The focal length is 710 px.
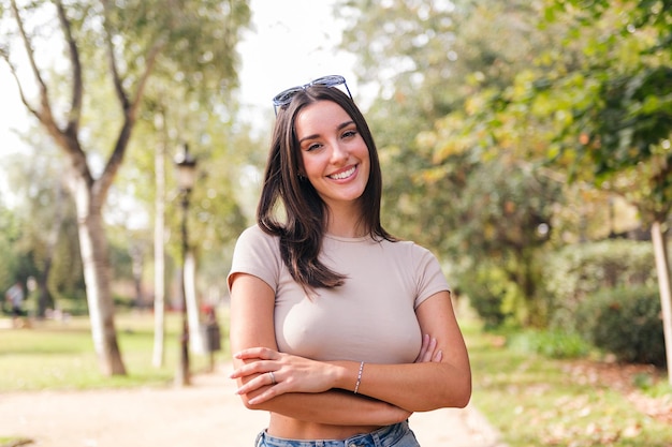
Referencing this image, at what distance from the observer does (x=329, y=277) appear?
2.30 metres

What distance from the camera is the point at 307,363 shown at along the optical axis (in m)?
2.16

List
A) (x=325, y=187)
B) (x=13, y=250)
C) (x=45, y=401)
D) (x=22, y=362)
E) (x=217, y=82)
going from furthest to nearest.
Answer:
1. (x=13, y=250)
2. (x=22, y=362)
3. (x=217, y=82)
4. (x=45, y=401)
5. (x=325, y=187)

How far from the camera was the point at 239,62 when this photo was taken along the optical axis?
1294 centimetres

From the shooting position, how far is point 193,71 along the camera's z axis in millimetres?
12266

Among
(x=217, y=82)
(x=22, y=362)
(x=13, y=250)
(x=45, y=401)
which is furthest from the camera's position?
(x=13, y=250)

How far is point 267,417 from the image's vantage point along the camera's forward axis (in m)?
8.91

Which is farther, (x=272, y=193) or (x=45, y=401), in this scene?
(x=45, y=401)

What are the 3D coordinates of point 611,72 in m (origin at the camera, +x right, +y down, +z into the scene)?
(2.53, -1.39, 6.48)

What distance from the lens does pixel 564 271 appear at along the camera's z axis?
49.3 ft

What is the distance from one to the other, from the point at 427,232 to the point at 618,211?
531cm

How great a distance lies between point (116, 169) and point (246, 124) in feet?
27.0

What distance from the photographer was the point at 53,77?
14.4 meters

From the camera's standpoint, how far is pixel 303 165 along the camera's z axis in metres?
2.52

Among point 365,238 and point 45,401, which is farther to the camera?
point 45,401

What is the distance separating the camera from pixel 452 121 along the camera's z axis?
8.84 m

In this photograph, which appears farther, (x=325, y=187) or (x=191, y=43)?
(x=191, y=43)

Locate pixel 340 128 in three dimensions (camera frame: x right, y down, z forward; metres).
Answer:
(0.02, -0.33, 2.48)

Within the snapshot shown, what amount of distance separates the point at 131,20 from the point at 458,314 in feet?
68.1

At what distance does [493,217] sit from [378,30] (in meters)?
5.07

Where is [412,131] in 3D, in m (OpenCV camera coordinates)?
(1.71, -2.06, 15.75)

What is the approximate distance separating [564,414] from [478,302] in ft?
45.3

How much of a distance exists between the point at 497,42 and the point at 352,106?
12516 mm
